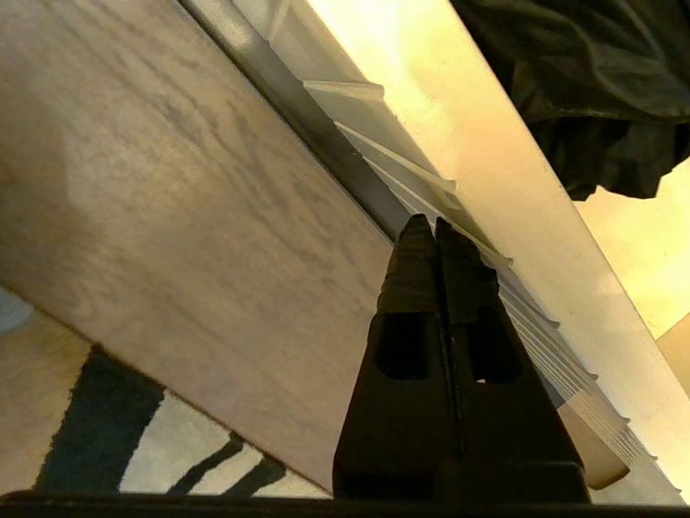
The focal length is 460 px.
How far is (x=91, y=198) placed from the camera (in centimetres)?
47.3

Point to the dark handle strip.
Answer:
(301, 108)

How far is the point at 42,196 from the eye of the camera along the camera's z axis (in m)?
0.466

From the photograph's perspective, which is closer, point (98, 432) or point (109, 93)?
point (109, 93)

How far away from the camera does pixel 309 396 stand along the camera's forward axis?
599 mm

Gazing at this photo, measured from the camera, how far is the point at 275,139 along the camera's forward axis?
485 mm

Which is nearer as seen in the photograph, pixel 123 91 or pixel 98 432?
pixel 123 91

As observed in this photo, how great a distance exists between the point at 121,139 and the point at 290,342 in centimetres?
28.1

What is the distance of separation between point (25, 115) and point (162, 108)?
0.373 feet

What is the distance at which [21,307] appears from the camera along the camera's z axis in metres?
0.495

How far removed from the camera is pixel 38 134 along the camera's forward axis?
447 mm

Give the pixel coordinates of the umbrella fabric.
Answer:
(610,85)

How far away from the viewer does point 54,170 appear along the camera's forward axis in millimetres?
459

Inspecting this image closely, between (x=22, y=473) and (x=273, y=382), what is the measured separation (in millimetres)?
292

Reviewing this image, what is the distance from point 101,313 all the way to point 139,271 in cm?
6.2

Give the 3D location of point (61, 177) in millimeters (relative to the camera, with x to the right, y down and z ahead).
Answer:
(-267, -77, 462)

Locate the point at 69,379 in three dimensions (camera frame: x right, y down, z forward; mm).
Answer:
(-298, 131, 529)

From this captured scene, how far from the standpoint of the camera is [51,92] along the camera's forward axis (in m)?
0.437

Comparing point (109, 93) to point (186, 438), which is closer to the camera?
point (109, 93)
